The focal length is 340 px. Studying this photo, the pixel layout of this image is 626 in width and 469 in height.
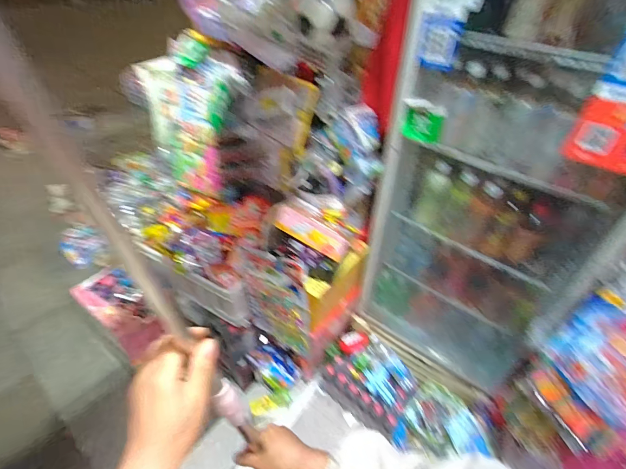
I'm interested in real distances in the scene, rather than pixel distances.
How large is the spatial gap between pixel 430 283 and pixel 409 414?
1.548 feet

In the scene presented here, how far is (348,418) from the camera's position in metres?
1.35

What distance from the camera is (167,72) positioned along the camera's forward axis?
1405 millimetres

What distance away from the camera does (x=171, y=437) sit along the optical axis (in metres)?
0.30

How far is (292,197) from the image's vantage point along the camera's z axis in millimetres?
1173

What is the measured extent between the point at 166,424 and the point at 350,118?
942 mm

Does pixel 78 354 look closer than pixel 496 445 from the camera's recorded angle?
No

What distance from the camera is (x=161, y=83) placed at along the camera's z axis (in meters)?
1.44

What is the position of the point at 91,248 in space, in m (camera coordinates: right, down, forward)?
(-1.315, 0.085, 1.998)

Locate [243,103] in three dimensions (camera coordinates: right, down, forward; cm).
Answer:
(-24.4, -46.3, 118.5)

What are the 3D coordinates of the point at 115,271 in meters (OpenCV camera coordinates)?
(-0.874, 0.164, 1.493)

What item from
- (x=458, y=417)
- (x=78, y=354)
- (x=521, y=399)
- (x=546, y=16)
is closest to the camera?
(x=546, y=16)

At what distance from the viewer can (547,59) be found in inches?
29.60

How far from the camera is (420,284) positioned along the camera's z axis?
123.1 centimetres

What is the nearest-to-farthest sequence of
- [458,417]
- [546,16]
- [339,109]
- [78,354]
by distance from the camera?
[546,16] < [339,109] < [458,417] < [78,354]

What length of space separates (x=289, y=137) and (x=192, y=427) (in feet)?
3.11

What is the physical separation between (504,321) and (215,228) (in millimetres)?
1069

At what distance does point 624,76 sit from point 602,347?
0.54 meters

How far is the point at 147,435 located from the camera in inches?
11.81

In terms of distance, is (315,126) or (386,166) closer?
(386,166)

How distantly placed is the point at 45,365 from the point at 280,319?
1123 millimetres

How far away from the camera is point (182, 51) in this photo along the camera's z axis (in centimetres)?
136.5

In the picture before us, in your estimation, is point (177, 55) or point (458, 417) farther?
point (177, 55)
